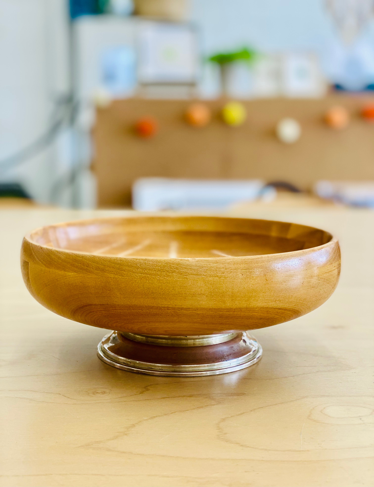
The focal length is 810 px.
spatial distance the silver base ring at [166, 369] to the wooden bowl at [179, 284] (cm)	9.5
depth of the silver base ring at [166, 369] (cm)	64.9
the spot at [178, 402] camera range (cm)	60.5
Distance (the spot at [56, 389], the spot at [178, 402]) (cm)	9.7
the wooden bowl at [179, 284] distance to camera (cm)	58.6
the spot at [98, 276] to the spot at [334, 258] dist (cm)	19.4
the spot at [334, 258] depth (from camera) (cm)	65.6
